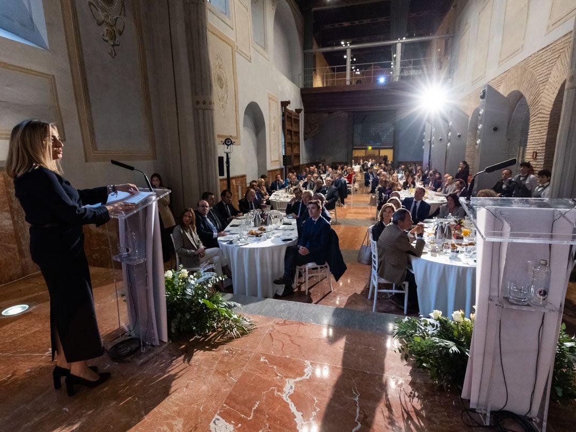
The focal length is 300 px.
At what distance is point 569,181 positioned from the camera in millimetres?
3746

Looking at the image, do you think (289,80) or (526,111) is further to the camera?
(289,80)

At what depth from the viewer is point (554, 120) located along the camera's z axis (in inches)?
230

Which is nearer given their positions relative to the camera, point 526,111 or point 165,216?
point 165,216

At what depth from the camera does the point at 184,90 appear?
642 centimetres

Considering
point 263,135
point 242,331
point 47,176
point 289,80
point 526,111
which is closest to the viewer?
point 47,176

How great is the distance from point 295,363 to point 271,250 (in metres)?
1.92

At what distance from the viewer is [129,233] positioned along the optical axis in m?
2.23

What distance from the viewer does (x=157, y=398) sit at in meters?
2.06

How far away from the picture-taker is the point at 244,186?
971cm

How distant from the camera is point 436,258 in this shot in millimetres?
3329

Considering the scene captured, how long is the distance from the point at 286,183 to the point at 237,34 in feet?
16.1

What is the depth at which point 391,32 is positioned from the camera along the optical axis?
52.0ft

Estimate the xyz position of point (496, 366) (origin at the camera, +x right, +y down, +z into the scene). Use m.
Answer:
(1.19, 0.86, 1.69)

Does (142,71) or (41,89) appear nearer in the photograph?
(41,89)

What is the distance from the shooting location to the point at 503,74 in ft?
26.4

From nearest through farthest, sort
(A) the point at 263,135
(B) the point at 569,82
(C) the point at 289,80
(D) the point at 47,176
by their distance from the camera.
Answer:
1. (D) the point at 47,176
2. (B) the point at 569,82
3. (A) the point at 263,135
4. (C) the point at 289,80

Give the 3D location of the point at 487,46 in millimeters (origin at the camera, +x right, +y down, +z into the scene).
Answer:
(6177, -5247, 9162)

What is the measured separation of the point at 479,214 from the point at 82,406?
2.71 meters

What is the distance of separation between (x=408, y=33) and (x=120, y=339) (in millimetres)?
23534

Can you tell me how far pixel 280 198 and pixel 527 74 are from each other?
6.50 m

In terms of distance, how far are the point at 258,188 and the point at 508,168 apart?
6515 mm

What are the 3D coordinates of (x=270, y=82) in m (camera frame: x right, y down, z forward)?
(-0.66, -5.03, 11.41)
